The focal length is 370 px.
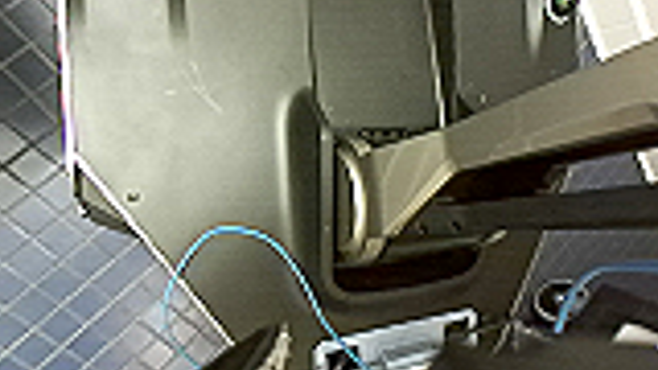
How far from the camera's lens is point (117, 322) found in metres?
0.628

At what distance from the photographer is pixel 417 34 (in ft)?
1.563

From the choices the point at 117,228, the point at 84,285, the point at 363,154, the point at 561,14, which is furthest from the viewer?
the point at 84,285

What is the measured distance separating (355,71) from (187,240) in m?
0.267

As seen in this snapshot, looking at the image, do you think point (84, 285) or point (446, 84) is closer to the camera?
point (446, 84)

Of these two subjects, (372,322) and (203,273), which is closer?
(203,273)

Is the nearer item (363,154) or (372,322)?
(363,154)

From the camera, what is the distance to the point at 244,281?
14.39 inches

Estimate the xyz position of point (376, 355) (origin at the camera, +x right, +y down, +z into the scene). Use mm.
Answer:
(55, 197, 419)

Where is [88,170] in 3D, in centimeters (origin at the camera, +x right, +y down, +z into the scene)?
(-20.9, -1.2, 31.9)

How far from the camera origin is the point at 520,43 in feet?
1.614

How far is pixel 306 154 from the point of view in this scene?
0.365m

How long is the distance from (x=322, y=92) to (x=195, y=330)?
1.721 ft

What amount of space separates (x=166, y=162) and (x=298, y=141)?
125 millimetres

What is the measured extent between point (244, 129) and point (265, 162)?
0.038m

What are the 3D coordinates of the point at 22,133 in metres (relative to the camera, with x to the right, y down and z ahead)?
(-0.459, -0.077, 0.551)

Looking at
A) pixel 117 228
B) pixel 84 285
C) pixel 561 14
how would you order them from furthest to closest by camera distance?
pixel 84 285 → pixel 561 14 → pixel 117 228

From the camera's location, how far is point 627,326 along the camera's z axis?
2.577 ft

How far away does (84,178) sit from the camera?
1.068ft

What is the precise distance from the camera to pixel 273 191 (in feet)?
1.226

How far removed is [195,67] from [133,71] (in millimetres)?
53

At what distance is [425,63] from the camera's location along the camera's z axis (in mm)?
475

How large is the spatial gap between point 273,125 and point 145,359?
1.771 feet
